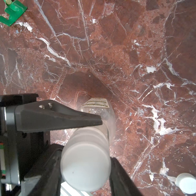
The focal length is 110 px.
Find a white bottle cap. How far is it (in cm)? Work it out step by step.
Pixel: (84, 163)
Endpoints: (61, 159), (110, 159)
Span in pixels = 110 - 61 = 49 px
Physical span: about 3.7 cm
Distance = focal length * physical span / span in pixels = 110 * 3.7 / 49 = 8.3 cm
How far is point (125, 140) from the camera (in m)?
0.281
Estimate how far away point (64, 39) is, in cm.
29.0
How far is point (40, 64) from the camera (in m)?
0.310
